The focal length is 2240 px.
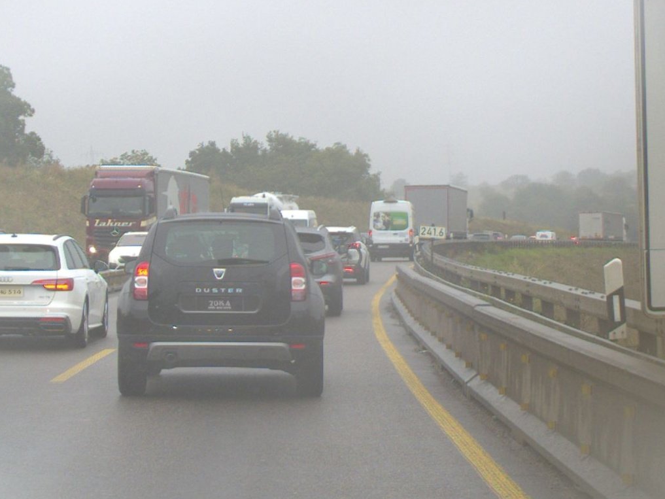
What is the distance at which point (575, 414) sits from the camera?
13605mm

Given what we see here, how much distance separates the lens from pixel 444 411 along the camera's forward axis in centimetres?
1372

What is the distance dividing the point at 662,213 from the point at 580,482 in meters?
1.68

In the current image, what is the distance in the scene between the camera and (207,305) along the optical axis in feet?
60.8

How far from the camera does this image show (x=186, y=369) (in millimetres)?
19007

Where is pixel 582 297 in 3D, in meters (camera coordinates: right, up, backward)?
(1.51, -0.29, -13.70)

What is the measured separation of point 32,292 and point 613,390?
45.2 feet

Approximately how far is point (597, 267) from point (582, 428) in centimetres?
97

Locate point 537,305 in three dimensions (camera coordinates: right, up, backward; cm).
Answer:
(125, -34, -1374)

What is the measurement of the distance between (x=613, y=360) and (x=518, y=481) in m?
0.93

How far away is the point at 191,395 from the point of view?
61.2 feet

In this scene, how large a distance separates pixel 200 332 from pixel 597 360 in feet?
18.8

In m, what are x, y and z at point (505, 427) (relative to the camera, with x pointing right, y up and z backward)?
(1.05, -1.07, -13.68)

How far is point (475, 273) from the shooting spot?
13764 millimetres

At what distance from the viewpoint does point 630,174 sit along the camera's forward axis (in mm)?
13660

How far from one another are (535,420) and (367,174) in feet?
5.91

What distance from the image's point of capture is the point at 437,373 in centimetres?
1363

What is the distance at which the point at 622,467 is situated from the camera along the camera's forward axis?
13550mm
